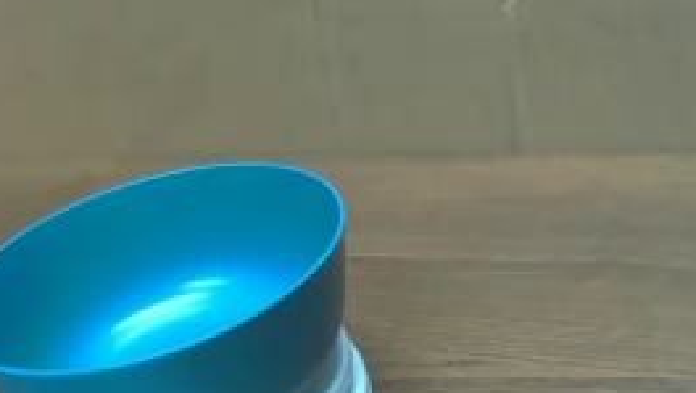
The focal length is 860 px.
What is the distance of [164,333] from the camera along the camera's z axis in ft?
1.380

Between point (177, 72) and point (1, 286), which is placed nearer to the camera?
point (1, 286)

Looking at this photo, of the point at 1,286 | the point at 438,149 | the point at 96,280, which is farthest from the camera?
the point at 438,149

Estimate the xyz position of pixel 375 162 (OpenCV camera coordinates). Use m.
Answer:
(0.022, -0.026, 0.671)

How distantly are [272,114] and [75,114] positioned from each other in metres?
0.209

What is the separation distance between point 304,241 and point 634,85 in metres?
0.300

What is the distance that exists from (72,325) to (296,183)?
127 millimetres

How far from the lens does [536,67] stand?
607 millimetres

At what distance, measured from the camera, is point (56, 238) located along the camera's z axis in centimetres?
41.0

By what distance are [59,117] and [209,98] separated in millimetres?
171

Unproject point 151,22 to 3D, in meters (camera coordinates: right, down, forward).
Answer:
(-0.164, -0.145, 0.718)

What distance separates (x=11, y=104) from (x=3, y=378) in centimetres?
58.4

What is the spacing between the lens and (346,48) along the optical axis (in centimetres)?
66.0

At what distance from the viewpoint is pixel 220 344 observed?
291 mm

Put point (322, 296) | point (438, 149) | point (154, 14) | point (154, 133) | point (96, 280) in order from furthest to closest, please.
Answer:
point (154, 133) > point (154, 14) > point (438, 149) > point (96, 280) > point (322, 296)

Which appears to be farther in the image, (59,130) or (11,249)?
(59,130)

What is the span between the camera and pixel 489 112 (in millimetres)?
635

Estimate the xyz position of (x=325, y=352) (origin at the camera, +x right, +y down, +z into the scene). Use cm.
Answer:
(-0.9, 6.3, 34.2)

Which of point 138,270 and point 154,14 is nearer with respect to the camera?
point 138,270

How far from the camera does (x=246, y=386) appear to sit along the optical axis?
0.308m

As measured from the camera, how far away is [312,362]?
13.14 inches

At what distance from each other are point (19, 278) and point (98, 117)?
0.418 meters

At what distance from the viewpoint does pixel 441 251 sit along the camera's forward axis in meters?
0.524
